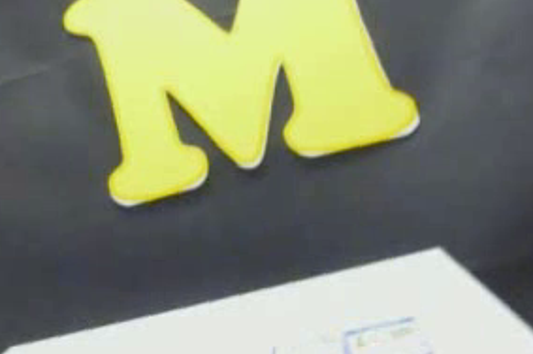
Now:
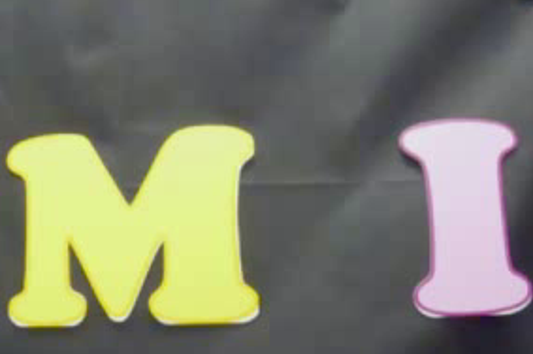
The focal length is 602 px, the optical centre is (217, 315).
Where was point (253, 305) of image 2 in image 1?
[411, 112]
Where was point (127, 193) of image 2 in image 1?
[221, 21]
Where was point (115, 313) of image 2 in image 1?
[245, 158]
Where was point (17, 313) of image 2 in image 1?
[122, 191]
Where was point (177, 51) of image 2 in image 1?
out of view
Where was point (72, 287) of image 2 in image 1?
[184, 140]
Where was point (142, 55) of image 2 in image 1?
out of view
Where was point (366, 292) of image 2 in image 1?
out of view
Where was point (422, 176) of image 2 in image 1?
out of view
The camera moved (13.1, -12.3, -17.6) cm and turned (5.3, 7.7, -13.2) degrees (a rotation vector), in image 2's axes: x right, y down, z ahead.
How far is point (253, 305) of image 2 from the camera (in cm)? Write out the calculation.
Match in image 1: (411, 112)
Lens distortion: too large to triangulate
Depth ≈ 85.2 cm
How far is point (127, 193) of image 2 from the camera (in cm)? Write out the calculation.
Match in image 1: (221, 21)
Lens distortion: too large to triangulate
Depth ≈ 83.9 cm
